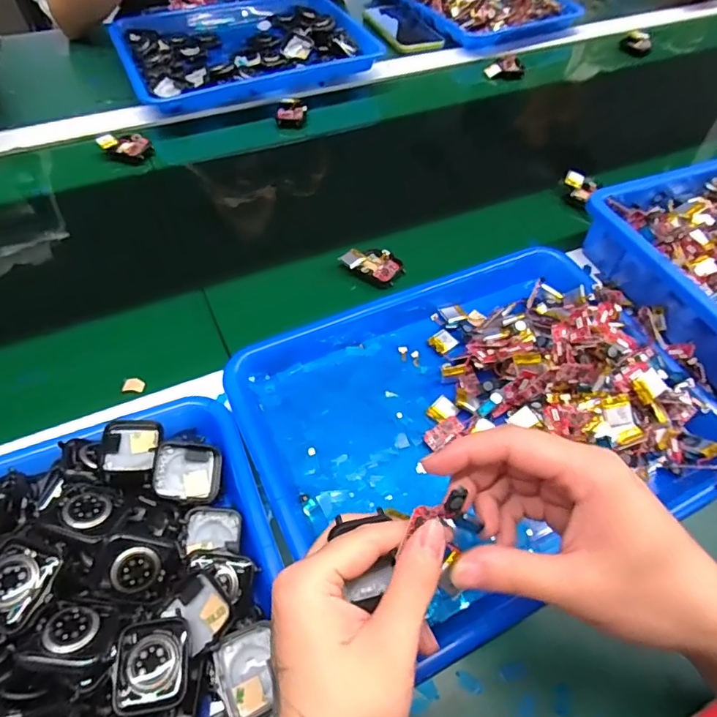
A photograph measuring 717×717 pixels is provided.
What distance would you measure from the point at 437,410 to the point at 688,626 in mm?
211

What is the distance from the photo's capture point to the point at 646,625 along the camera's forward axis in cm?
20.9

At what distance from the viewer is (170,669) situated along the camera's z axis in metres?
0.257

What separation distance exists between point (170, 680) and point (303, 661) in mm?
94

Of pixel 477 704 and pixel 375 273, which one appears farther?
pixel 375 273

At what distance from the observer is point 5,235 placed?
0.641 meters

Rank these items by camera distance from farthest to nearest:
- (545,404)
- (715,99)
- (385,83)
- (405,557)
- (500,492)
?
1. (715,99)
2. (385,83)
3. (545,404)
4. (500,492)
5. (405,557)

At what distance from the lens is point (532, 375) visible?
37.3cm

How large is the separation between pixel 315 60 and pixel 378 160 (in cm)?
26.4

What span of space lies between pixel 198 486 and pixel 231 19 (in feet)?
2.358

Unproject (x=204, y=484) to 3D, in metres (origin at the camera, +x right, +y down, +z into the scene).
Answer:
(-0.102, 0.083, 0.333)

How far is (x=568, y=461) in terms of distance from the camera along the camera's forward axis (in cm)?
23.0

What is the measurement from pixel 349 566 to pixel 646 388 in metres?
0.263

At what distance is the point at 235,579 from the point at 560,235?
1.595 ft

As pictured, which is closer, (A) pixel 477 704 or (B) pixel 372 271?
(A) pixel 477 704

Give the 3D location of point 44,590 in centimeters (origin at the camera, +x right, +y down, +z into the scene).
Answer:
(-16.0, 11.8, 25.8)

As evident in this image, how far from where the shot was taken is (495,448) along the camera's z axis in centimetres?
24.0

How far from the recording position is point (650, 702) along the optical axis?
0.298 m

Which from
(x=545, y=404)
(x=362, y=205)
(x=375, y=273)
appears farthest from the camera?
(x=362, y=205)

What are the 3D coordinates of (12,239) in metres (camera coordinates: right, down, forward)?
(-0.444, -0.153, 0.649)

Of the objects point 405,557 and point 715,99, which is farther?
point 715,99

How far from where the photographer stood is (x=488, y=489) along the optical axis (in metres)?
0.271

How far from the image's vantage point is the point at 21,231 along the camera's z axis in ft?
2.129
